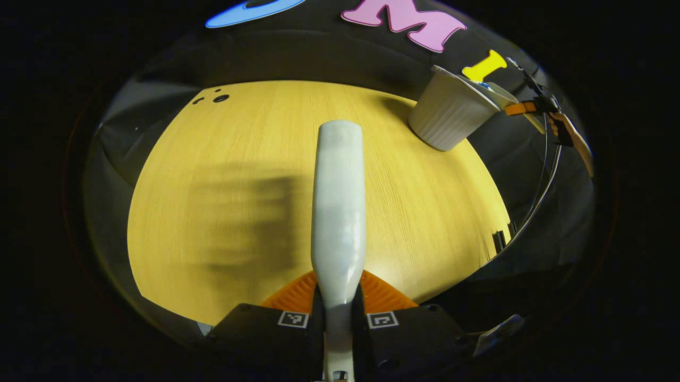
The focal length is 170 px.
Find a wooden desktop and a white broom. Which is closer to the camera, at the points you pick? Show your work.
Wooden desktop: pixel (223, 159), depth ≈ 26.0 cm
White broom: pixel (339, 201), depth ≈ 10.9 cm
Compare the depths: 10.9 < 26.0
Closer to the camera: white broom
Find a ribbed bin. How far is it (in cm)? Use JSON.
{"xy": [449, 114], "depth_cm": 32.1}
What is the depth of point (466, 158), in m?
0.484
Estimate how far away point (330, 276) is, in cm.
9.4
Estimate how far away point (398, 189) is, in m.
0.323
